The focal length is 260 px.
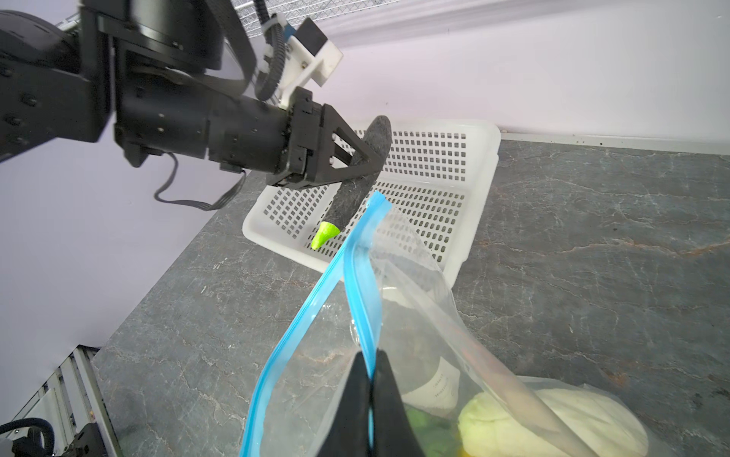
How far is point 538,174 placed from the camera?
39.6cm

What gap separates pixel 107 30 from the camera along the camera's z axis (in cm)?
15.0

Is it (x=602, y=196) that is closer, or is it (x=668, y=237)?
(x=668, y=237)

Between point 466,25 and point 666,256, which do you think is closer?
point 666,256

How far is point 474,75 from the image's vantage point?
0.446m

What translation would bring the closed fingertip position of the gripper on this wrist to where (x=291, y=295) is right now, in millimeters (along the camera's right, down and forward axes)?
(-132, 72, 345)

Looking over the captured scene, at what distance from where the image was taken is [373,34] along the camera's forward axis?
1.587 feet

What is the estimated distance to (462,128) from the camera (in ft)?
1.197

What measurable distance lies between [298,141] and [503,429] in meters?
0.259

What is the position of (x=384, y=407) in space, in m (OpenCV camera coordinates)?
(0.004, 0.046, 0.067)

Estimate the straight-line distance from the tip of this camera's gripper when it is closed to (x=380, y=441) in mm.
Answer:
36

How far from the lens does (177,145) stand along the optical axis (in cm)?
18.8

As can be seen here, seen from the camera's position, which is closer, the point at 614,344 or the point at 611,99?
the point at 614,344

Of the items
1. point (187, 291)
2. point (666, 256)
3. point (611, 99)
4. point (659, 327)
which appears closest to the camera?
point (659, 327)

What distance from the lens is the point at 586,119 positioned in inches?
16.00

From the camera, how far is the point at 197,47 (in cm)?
16.7

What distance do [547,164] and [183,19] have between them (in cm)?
46.4

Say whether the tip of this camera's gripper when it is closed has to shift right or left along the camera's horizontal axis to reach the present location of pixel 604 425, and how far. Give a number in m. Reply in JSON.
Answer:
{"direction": "right", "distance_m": 0.183}

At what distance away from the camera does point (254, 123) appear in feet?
0.666

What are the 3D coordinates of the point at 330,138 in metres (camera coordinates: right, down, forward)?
(-0.034, -0.068, 0.228)

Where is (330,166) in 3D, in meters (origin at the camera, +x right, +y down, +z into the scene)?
(-0.034, -0.044, 0.228)

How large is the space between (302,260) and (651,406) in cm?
36.9

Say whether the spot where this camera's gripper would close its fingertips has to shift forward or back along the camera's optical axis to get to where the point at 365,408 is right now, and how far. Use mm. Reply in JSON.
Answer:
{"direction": "back", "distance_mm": 28}

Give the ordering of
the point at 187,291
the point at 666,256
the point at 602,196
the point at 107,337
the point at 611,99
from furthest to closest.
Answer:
1. the point at 107,337
2. the point at 187,291
3. the point at 611,99
4. the point at 602,196
5. the point at 666,256

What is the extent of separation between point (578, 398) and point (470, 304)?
0.130 metres

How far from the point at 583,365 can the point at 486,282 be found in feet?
0.385

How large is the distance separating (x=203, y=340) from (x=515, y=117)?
66.9 centimetres
